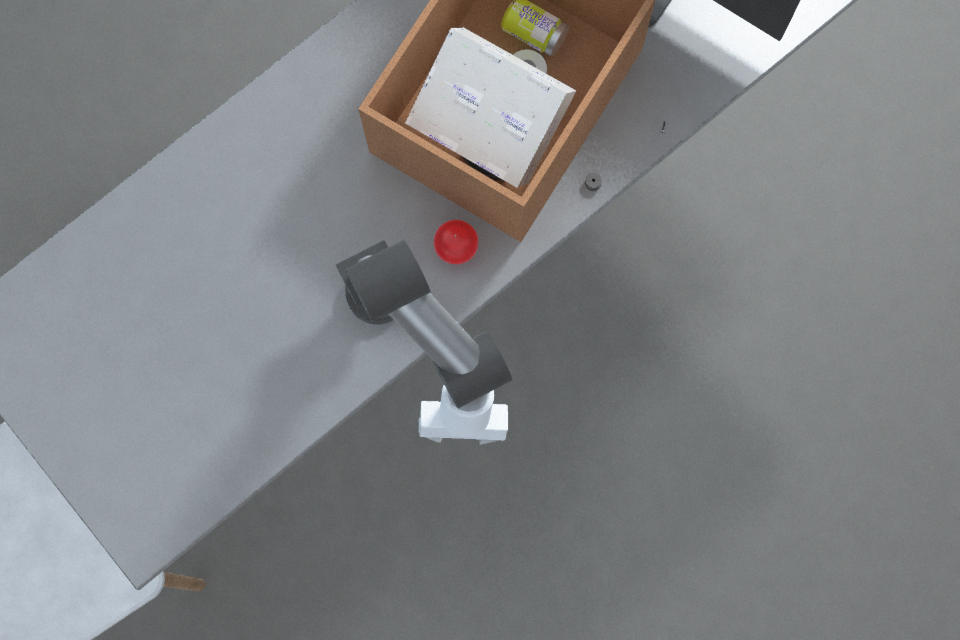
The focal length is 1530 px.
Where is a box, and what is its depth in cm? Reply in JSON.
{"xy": [490, 106], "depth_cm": 238.7}
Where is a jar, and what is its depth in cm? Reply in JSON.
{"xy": [534, 26], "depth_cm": 256.1}
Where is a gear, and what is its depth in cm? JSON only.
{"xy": [593, 182], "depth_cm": 255.1}
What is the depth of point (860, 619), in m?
3.285
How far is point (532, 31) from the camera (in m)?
2.563
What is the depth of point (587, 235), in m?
3.457
